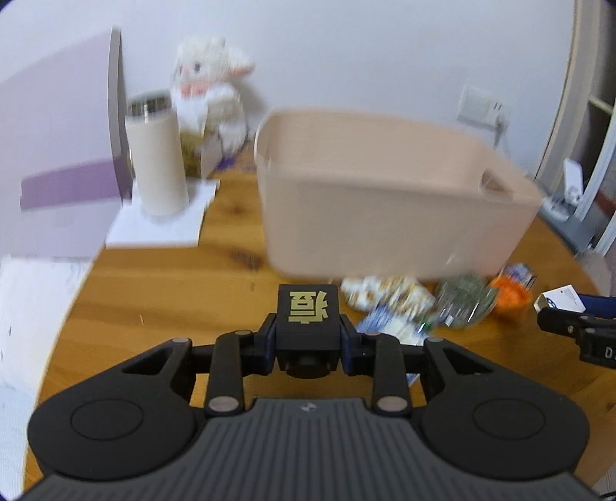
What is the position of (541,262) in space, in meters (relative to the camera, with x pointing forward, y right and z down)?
(0.327, 0.352, 0.019)

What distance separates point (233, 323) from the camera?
0.768 ft

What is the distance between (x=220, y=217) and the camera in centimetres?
34.8

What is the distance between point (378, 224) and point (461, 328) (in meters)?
0.13

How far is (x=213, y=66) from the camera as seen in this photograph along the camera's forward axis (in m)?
0.40

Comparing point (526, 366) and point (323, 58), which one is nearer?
point (526, 366)

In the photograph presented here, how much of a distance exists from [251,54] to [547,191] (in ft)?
2.85

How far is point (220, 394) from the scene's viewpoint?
0.06 meters

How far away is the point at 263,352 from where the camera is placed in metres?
0.10

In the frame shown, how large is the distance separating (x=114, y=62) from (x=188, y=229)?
17.57 inches

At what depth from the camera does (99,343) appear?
0.20 m

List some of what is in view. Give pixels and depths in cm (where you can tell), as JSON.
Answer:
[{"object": "gold character", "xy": [308, 320], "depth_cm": 13.3}, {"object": "purple-white board", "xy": [58, 143]}, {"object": "white plush lamb", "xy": [210, 89], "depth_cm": 41.2}, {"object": "cream flask", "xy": [156, 154], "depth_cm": 27.9}]

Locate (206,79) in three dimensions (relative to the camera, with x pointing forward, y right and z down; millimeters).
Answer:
(407, -175, -293)

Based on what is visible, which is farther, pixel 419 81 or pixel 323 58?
pixel 419 81

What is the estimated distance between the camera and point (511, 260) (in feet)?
1.07

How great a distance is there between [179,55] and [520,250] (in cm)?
63.8

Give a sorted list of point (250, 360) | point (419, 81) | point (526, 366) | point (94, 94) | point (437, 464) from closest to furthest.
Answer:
point (437, 464) → point (250, 360) → point (526, 366) → point (94, 94) → point (419, 81)

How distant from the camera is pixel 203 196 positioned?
0.38 metres
